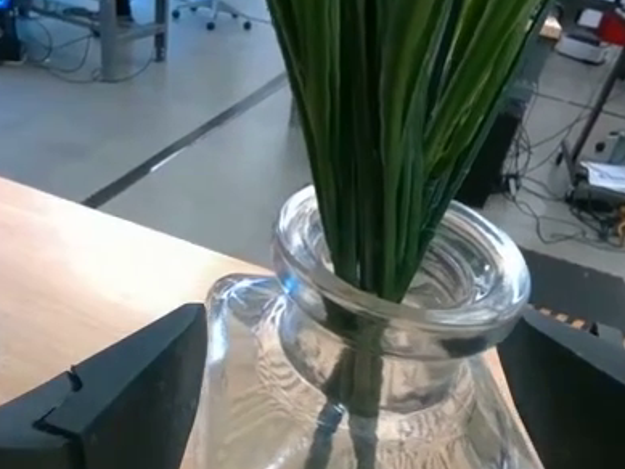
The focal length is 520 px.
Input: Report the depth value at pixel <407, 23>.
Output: roughly 77 millimetres
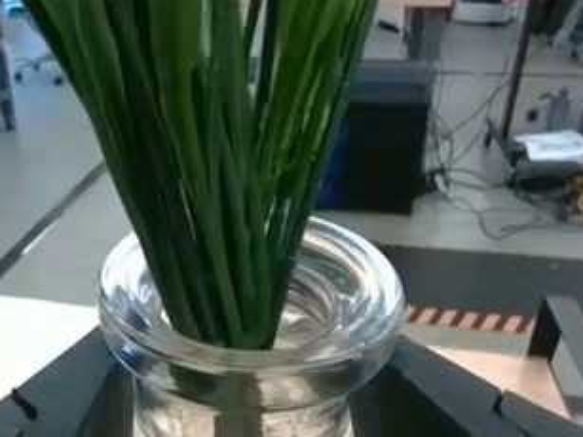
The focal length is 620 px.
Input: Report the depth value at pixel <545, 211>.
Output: roughly 2838 millimetres
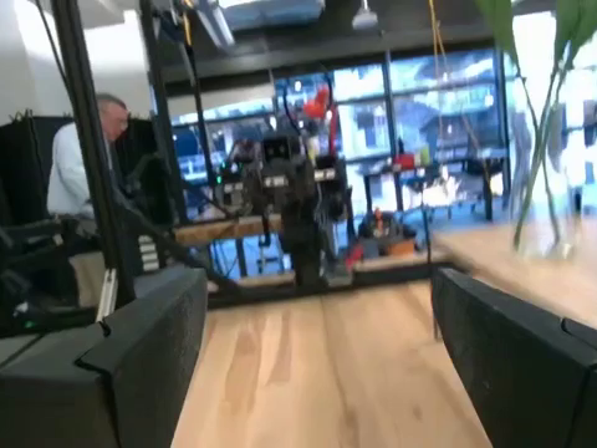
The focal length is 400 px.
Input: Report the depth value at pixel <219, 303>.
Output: roughly 776 millimetres
